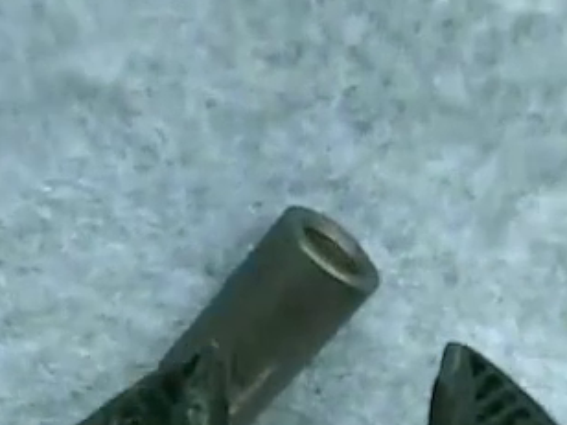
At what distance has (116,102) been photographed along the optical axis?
121 millimetres

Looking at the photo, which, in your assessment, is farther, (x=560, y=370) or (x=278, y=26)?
(x=560, y=370)

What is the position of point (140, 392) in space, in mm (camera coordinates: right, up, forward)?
(-19, -24, 110)

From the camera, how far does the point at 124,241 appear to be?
0.428ft

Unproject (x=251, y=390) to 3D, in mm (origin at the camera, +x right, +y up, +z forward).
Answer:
(-5, -27, 126)

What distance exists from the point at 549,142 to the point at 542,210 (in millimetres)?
11

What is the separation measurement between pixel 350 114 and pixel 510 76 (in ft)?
0.08

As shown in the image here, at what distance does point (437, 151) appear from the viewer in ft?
0.40

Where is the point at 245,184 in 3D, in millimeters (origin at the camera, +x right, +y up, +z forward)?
(-6, 4, 126)

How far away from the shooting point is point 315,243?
0.386 ft

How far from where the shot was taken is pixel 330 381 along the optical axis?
0.14 meters

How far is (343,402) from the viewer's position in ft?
0.47

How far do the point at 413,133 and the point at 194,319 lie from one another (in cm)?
4.7

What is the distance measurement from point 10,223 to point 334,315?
0.05 meters

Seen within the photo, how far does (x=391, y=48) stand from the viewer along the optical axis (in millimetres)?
117

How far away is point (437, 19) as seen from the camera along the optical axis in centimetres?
11.5

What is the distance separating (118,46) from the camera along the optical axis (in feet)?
0.39

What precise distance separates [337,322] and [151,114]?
0.04 metres
